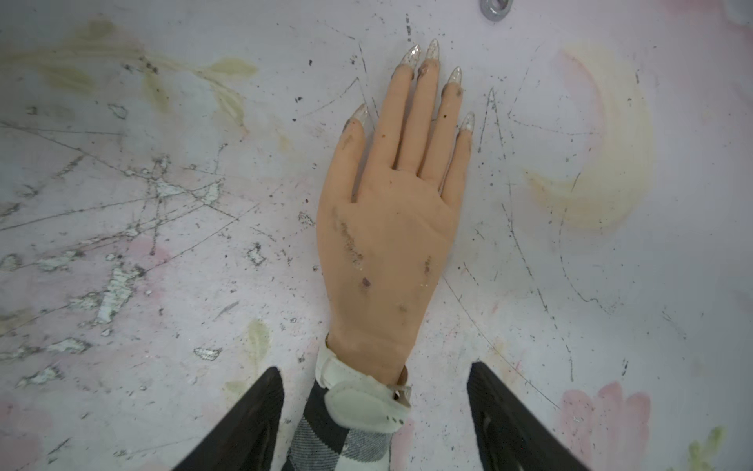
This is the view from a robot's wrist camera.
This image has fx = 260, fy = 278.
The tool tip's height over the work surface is 0.089 metres.
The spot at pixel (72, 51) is 0.000 metres above the work surface.
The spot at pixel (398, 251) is 0.040 metres above the work surface.
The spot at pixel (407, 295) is 0.044 metres above the work surface.
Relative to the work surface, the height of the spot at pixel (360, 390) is 0.056 metres.
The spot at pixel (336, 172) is 0.032 metres above the work surface.
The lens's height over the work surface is 0.183 metres.
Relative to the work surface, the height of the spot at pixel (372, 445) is 0.054 metres.
